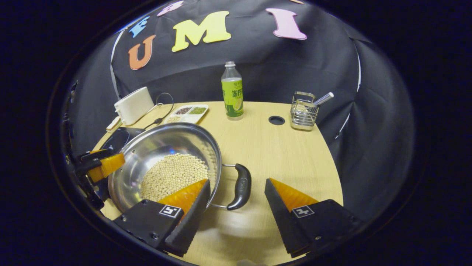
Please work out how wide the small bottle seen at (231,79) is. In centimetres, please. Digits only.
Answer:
5.7
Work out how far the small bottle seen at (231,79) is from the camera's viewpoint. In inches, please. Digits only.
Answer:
11.8
